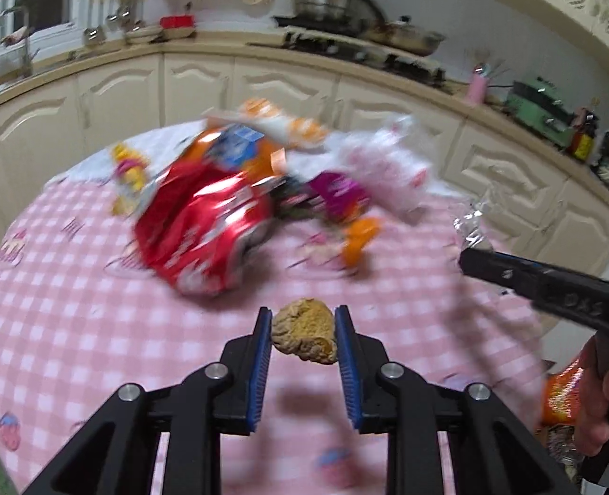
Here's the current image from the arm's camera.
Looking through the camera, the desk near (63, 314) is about 14.7 cm away.
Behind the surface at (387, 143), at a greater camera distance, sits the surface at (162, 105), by 81.2 cm.
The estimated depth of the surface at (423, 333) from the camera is 19.1 cm.
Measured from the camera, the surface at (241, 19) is 122.3 cm away.
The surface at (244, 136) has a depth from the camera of 24.2 cm.
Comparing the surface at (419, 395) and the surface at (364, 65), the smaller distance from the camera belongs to the surface at (419, 395).
